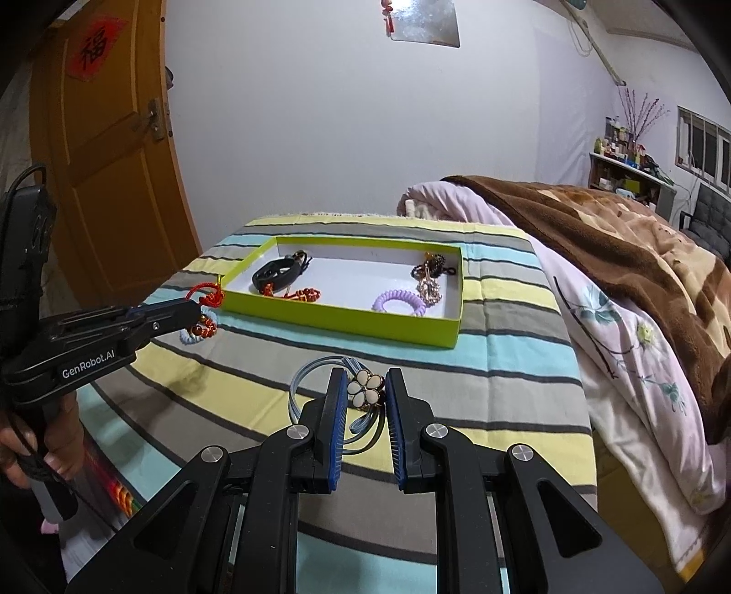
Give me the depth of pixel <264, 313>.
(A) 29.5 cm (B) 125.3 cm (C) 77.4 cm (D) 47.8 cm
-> A
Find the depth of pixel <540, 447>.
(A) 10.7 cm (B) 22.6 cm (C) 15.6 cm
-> C
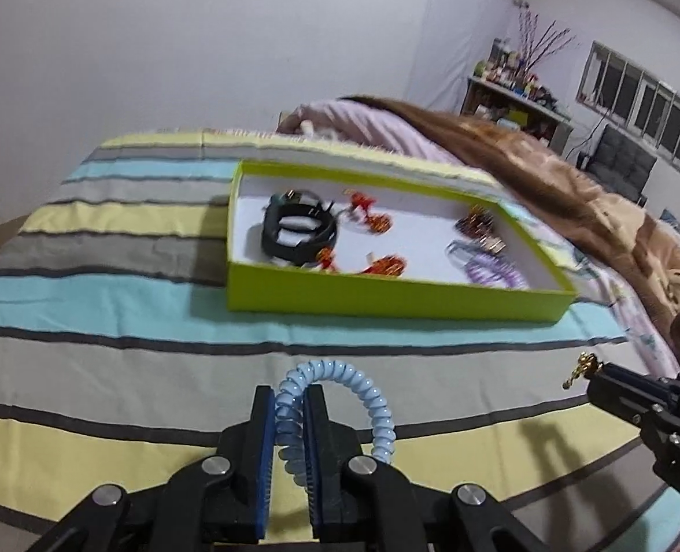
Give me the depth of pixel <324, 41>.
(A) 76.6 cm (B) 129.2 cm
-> B
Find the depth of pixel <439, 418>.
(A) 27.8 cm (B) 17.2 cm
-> B
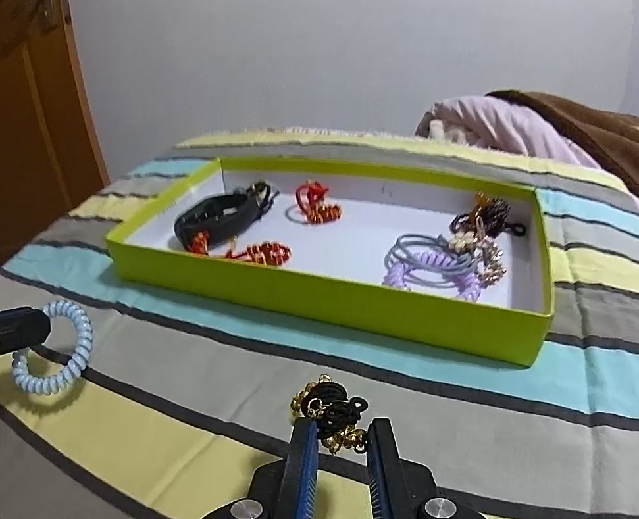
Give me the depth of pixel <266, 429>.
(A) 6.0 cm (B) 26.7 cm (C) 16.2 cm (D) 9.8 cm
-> C
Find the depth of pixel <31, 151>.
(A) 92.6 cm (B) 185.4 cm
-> A
